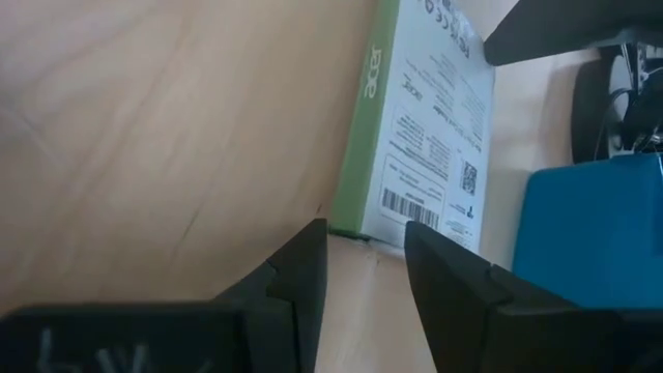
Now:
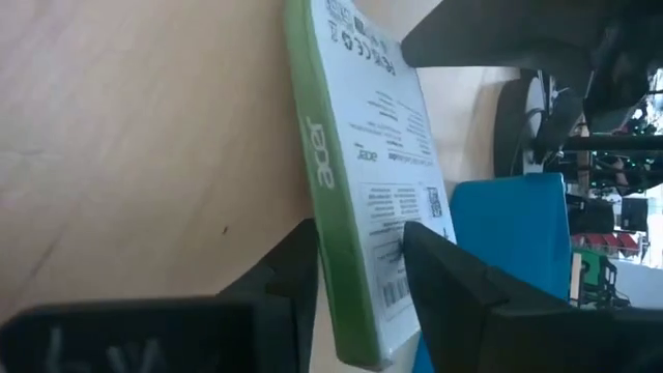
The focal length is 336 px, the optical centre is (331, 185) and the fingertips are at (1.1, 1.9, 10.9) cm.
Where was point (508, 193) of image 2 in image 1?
[591, 179]
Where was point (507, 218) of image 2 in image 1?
[591, 204]
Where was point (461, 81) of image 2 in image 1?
[533, 71]
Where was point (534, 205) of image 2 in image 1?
[624, 190]
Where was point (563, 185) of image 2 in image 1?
[660, 167]
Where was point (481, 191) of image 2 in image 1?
[558, 178]
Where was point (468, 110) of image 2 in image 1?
[541, 98]
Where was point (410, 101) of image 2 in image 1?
[478, 90]
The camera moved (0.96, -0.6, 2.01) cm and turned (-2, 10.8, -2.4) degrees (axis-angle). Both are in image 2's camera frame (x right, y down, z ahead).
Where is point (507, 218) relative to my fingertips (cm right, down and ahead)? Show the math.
Match in image 1: (591, 204)
Lens distortion: small, but the parallax is too slight for a reliable depth
Depth ~ 20.8 cm
Right of the camera = (x - centre x) * depth / focal length = (507 - 331) * 20.8 / 336 = 10.9 cm
Down from the camera = (y - centre y) * depth / focal length = (218 - 185) * 20.8 / 336 = 2.0 cm
From the fingertips = (right, down, depth) - fingertips = (10.9, 2.0, 20.8) - (1.1, 1.9, 10.9) = (9.8, 0.1, 9.9) cm
Between the fingers? no
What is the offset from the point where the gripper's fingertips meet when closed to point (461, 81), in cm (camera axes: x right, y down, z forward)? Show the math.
Match in image 1: (533, 71)
Lens distortion: small
Without the rotation = (533, 71) rotated by (2, -10.8, 2.4) degrees = (461, 75)
Disparity in y = 75 - 81 = -6 px, too small to triangulate
Depth ~ 25.8 cm
Right of the camera = (x - centre x) * depth / focal length = (461 - 331) * 25.8 / 336 = 10.0 cm
Down from the camera = (y - centre y) * depth / focal length = (81 - 185) * 25.8 / 336 = -8.0 cm
From the fingertips = (right, down, depth) - fingertips = (10.0, -8.0, 25.8) - (1.1, 1.9, 10.9) = (8.9, -9.9, 14.9) cm
Between the fingers? no
